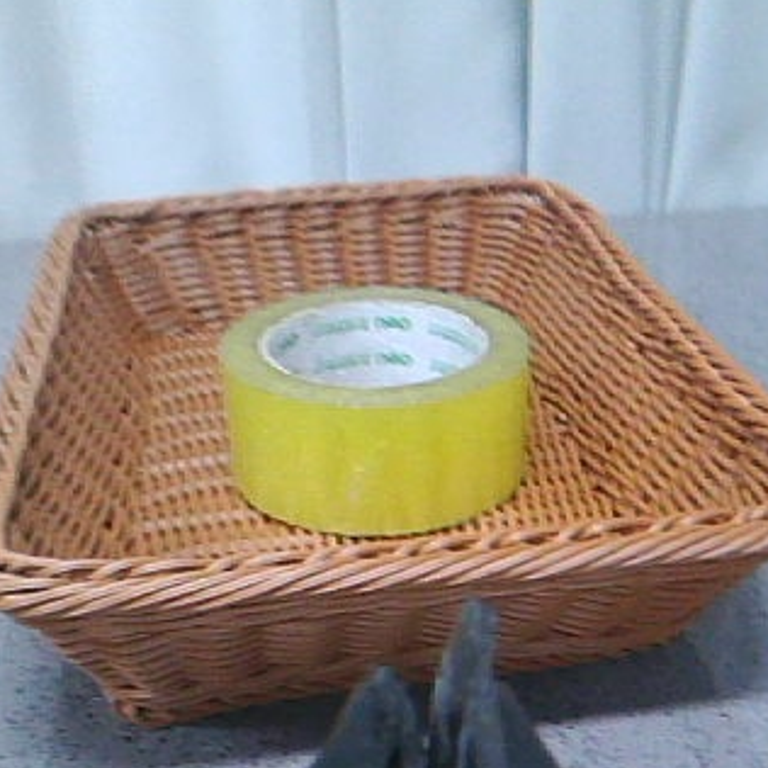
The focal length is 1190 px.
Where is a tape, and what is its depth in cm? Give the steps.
Location: (375, 397)
Opposite edges: (227, 410), (526, 410)
Size in pixels = 526 − 227 = 299 px
Actual size ≈ 10.2 cm
Distance = focal length × actual size / size in pixels = 1190 × 10.2 / 299 = 40.6 cm
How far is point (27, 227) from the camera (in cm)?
73.4
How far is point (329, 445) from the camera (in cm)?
38.5
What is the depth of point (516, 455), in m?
0.424
